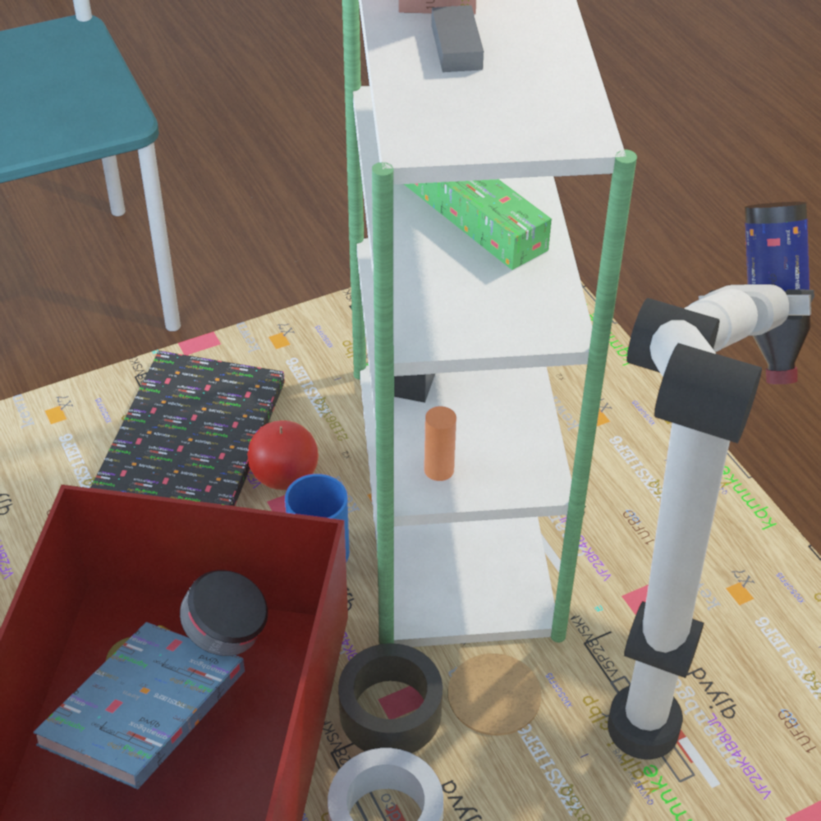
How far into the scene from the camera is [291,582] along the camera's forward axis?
157.0 cm

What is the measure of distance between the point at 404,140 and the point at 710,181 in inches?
83.14

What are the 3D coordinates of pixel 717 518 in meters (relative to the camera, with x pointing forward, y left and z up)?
(1.710, -0.361, -0.127)

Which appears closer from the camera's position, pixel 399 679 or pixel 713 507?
pixel 713 507

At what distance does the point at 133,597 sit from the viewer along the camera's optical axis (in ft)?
5.322

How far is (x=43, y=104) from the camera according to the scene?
2.515m

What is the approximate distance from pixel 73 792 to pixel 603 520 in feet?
2.190

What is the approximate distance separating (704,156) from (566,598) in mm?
1885

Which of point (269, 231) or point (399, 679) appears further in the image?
point (269, 231)

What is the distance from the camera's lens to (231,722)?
4.966 feet

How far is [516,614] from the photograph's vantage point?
1.595 meters

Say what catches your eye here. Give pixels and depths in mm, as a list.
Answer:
- cylinder [440,443]: 1409 mm
- book [139,705]: 1417 mm

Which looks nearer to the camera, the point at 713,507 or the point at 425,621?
the point at 713,507

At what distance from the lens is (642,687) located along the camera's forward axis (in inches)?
56.22

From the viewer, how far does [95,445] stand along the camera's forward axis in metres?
1.782

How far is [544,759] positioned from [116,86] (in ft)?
5.104

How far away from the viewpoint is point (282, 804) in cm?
130.3

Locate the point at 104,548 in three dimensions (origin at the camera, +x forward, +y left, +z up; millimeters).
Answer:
(1578, 332, -149)
